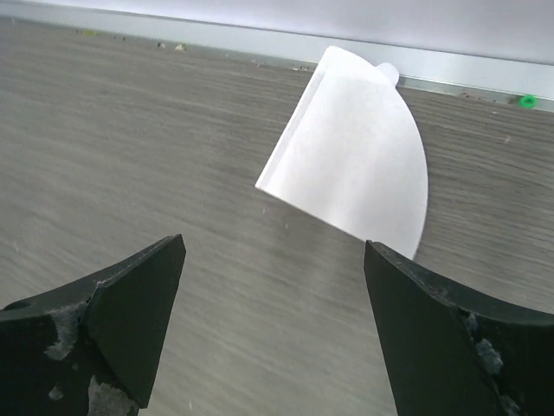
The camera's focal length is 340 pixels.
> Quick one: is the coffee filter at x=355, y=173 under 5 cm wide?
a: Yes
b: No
b
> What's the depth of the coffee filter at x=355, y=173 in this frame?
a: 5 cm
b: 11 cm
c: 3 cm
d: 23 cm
d
